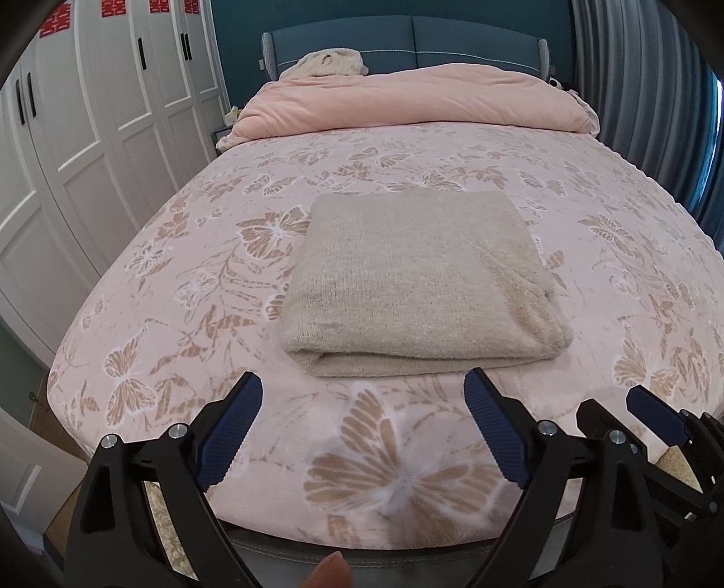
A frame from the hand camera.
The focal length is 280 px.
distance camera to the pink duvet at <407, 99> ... 31 inches
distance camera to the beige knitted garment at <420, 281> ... 9 inches
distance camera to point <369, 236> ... 10 inches
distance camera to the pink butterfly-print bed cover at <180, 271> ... 14 inches
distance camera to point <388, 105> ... 31 inches
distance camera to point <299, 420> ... 8 inches
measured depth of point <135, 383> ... 9 inches
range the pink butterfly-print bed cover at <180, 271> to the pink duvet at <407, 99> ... 35 inches
